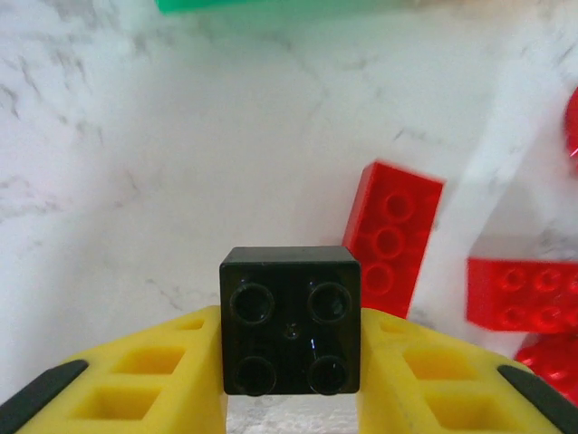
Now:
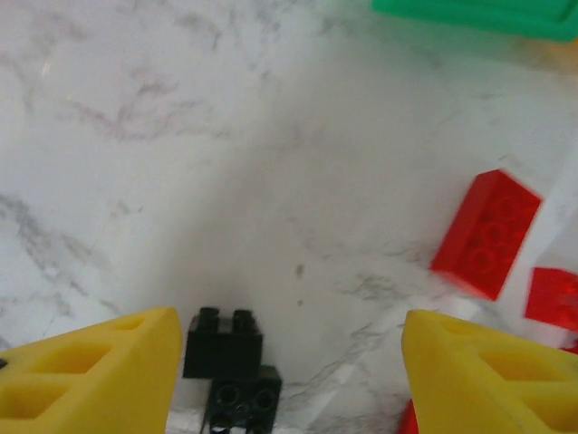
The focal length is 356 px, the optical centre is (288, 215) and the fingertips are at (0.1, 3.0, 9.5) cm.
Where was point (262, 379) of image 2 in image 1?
out of view
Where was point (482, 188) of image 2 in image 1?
[363, 188]
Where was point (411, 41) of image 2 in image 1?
[250, 25]
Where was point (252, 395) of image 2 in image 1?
out of view
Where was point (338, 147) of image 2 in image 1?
[186, 183]
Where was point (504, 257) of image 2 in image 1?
[406, 267]
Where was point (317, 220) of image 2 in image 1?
[180, 274]
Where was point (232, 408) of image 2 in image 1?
out of view
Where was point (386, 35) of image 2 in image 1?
[216, 30]
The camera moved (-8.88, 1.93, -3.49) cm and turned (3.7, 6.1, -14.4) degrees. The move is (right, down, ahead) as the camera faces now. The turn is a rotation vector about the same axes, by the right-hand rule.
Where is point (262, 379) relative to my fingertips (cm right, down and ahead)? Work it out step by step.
Same point in image 1: out of view, so can't triangulate
Depth: about 15.6 cm
Right of the camera = (x - centre x) * depth / focal length = (262 - 288) * 15.6 / 356 = -1.1 cm
Down from the camera = (y - centre y) * depth / focal length = (379 - 215) * 15.6 / 356 = 7.2 cm
Offset = (right, down, depth) - fingertips = (-1.1, 7.2, 15.6) - (0.1, 3.0, 9.5) = (-1.2, 4.2, 6.1) cm
Would the fingertips close on that exact spot? no
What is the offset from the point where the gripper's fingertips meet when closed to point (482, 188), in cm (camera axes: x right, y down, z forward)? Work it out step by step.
Same point in image 1: (363, 188)
Lens distortion: small
Corrected for the turn = (363, 188) rotated by (-3.7, -6.1, 14.4) degrees = (326, 226)
Parallax in x = 326 - 482 = -156 px
Pixels from centre = 326 - 288 = 38 px
Depth = (focal length * move right - pixels from centre * move ahead) / parallax = (356 * (-8.88) - 38 * (-3.49)) / (-156) = (-3161.28 - (-132.62)) / (-156) = -3028.66 / (-156) = 19.4 cm
Right of the camera = (x - centre x) * depth / focal length = (482 - 288) * 19.4 / 356 = 10.6 cm
Down from the camera = (y - centre y) * depth / focal length = (188 - 215) * 19.4 / 356 = -1.5 cm
Offset = (right, down, depth) - fingertips = (10.6, -1.5, 19.4) - (0.1, 3.0, 9.5) = (10.5, -4.5, 9.9) cm
Would the fingertips close on that exact spot? no
